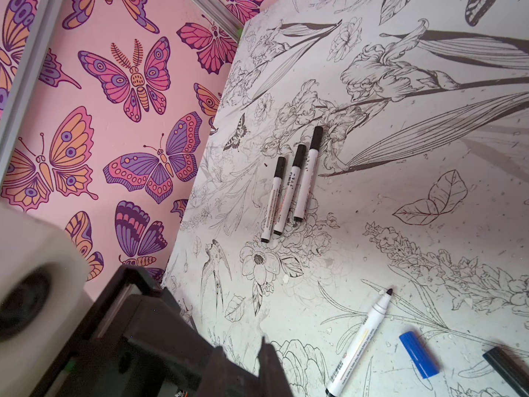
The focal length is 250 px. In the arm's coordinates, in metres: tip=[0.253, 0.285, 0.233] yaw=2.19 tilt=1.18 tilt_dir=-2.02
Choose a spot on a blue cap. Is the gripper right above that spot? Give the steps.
Blue cap: at (427, 368)
Spot straight below the gripper: (239, 360)
Offset right in the image ≈ 0.001 m
Offset up in the image ≈ -0.008 m
Image right, in the arm's axes = (cos(yaw), sin(yaw)) = (cos(2.19), sin(2.19)) = (-0.580, 0.814)
Image up, in the arm's axes = (-sin(yaw), cos(yaw)) = (-0.814, -0.580)
Move = offset right * image right + offset up * image up = 0.001 * (-0.580, 0.814) + (-0.008) * (-0.814, -0.580) = (0.006, 0.005) m
Target = tip + move = (0.253, 0.285) + (0.006, 0.005) = (0.259, 0.290) m
Distance to move = sqrt(0.006^2 + 0.005^2) = 0.008 m
Lined up (within 0.02 m)? 0.008 < 0.02, so yes
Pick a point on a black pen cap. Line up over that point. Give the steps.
Black pen cap: at (516, 378)
Spot straight below the gripper: (239, 360)
Offset right in the image ≈ 0.054 m
Offset up in the image ≈ -0.012 m
Image right, in the arm's axes = (cos(yaw), sin(yaw)) = (cos(2.19), sin(2.19)) = (-0.580, 0.814)
Image up, in the arm's axes = (-sin(yaw), cos(yaw)) = (-0.814, -0.580)
Move = offset right * image right + offset up * image up = 0.054 * (-0.580, 0.814) + (-0.012) * (-0.814, -0.580) = (-0.022, 0.051) m
Target = tip + move = (0.253, 0.285) + (-0.022, 0.051) = (0.231, 0.336) m
Distance to move = sqrt((-0.022)^2 + 0.051^2) = 0.056 m
Lined up before the move (within 0.02 m)? 0.056 >= 0.02, so no
